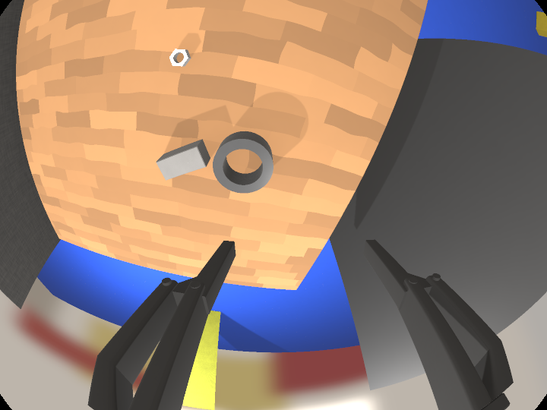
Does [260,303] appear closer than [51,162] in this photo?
No

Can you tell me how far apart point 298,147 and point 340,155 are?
96 millimetres

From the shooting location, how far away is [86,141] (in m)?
0.348

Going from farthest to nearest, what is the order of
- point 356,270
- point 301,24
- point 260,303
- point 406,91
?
point 260,303
point 356,270
point 406,91
point 301,24

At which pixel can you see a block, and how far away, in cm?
(184, 159), 36.6 cm

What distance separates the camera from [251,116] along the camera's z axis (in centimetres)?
36.6

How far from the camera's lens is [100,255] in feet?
5.229

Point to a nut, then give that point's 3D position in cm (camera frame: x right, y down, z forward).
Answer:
[175,55], at (-17.5, -26.5, 27.1)

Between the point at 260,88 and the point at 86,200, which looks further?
the point at 86,200

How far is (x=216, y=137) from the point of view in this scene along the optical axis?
15.25 inches

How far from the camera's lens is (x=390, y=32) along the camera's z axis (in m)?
0.256

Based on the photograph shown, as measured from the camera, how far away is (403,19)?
23.2 cm

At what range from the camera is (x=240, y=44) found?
0.281 metres

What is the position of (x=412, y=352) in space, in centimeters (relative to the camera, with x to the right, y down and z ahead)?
(38.6, 41.1, 37.9)

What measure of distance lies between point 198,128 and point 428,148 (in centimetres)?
62.6

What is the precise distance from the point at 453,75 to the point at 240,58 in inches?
23.70

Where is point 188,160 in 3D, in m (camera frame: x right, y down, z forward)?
(-0.162, -0.085, 0.368)

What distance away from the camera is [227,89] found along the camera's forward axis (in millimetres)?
331

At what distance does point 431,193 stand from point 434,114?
25.0 centimetres
